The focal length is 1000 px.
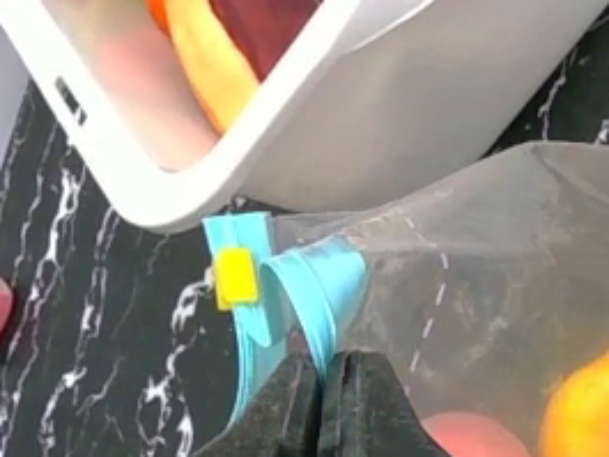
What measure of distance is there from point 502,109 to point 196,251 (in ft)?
0.720

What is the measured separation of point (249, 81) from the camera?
448mm

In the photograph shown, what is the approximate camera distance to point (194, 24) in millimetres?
478

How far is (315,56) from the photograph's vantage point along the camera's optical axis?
33.6cm

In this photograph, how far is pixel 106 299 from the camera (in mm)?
622

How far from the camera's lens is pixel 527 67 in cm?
41.7

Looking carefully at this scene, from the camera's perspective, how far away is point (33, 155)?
728 mm

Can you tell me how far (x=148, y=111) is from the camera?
16.81 inches

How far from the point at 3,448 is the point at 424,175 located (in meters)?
0.370

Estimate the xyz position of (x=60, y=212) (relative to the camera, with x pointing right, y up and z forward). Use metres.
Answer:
(-0.162, 0.010, 0.683)

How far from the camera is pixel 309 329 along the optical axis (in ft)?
0.464

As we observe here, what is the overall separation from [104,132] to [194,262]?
0.591 feet

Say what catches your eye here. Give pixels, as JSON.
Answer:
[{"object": "blue zipper", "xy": [290, 290]}]

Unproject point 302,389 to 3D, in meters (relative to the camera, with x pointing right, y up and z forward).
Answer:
(0.000, -0.021, 0.129)
